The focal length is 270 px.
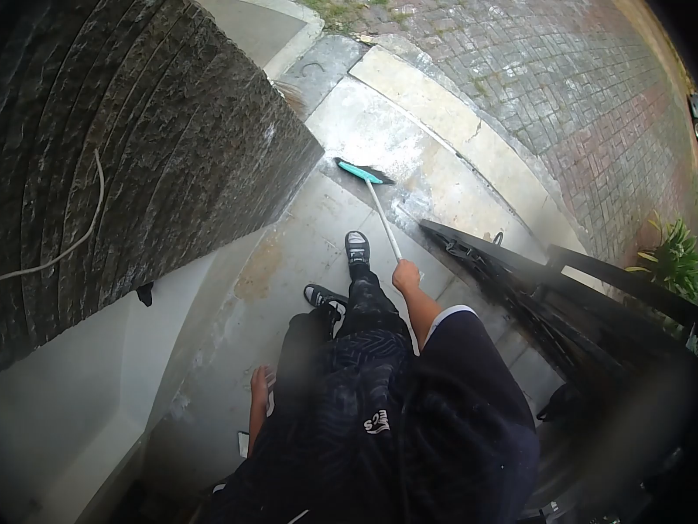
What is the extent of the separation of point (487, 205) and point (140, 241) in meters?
1.59

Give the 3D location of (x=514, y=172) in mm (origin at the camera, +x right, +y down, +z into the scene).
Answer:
(1071, -548, 1398)

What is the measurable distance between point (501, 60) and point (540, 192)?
3.260 ft

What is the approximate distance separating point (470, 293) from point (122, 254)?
153.3 centimetres

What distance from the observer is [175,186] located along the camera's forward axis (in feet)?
1.08

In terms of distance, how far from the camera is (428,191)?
1.34 meters

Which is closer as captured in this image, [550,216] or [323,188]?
[323,188]

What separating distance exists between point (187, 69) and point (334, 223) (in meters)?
1.15

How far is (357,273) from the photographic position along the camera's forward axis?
136.1 cm

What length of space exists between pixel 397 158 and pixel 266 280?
971mm

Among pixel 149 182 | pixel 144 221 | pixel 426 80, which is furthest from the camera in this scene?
pixel 426 80

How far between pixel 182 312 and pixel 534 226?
1.99 meters

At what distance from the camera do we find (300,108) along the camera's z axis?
121.7 cm

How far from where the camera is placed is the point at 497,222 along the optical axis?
141.7cm

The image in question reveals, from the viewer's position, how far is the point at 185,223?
0.44 metres

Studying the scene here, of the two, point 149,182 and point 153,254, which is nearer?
point 149,182

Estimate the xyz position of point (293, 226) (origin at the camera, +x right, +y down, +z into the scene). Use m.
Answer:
(-0.290, -0.188, 1.369)

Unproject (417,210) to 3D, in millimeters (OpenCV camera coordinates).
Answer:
(356, -262, 1344)

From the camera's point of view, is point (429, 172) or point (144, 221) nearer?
point (144, 221)

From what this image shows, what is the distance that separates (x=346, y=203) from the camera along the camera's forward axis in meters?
1.31

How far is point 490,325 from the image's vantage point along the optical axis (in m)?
1.53

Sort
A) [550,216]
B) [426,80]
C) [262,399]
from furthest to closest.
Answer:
[550,216] > [426,80] > [262,399]

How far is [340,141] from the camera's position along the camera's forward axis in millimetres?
1277
